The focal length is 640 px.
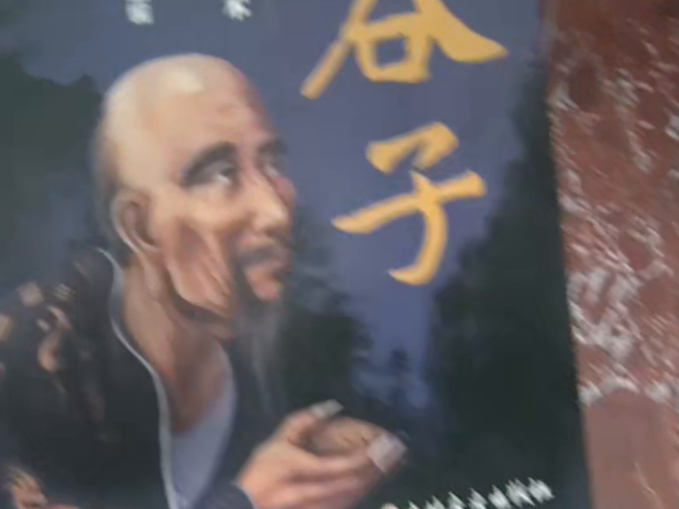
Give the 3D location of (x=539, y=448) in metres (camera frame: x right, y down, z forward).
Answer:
(0.046, 0.045, 0.166)

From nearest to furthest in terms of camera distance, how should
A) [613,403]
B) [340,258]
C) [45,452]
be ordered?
[45,452], [340,258], [613,403]

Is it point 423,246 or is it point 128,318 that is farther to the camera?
point 423,246

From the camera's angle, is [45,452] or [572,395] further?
[572,395]

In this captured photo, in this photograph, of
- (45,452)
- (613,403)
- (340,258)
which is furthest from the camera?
(613,403)

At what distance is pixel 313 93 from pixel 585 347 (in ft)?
0.339

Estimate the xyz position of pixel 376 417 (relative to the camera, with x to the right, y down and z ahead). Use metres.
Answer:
(0.007, 0.036, 0.152)

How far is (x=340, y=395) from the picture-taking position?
0.149m

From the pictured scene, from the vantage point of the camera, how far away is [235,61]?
147 millimetres

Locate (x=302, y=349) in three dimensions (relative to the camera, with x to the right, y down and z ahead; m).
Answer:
(-0.009, 0.021, 0.147)

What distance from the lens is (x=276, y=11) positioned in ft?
0.498

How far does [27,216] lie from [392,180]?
8.4 cm

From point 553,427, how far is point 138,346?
10.2 cm

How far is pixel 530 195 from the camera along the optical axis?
0.173m

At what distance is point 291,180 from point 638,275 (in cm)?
11.0

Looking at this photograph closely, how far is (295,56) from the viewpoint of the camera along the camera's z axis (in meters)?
0.153

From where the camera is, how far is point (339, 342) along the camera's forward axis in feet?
0.495

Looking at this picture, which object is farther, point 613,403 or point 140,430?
point 613,403

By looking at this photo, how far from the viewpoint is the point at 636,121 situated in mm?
209

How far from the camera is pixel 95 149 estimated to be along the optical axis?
0.133 m

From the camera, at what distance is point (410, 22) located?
165 mm

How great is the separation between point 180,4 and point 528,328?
0.356ft
